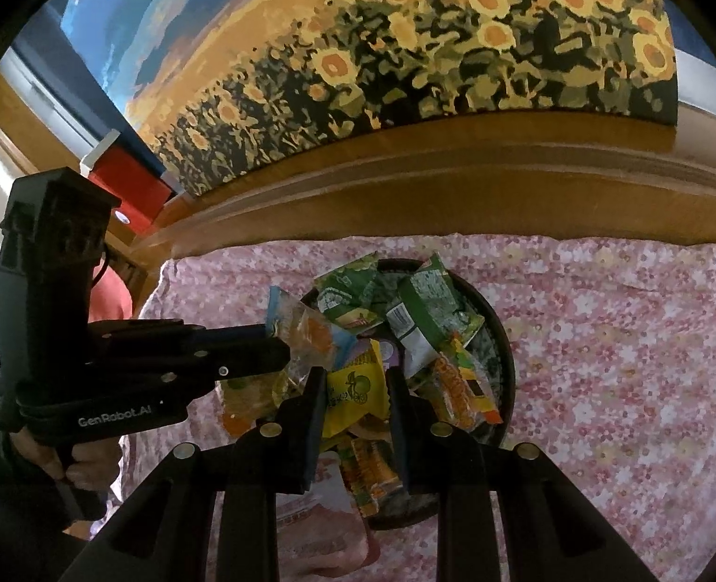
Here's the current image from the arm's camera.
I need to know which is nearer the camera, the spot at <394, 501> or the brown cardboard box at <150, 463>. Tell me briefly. This image doesn't seem to have a brown cardboard box in it.
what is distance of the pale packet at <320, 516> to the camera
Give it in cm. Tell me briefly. Estimated at 10.7 cm.
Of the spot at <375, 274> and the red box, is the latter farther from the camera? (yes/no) Yes
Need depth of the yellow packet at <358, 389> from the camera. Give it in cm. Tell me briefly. I'd say 10.8 cm.
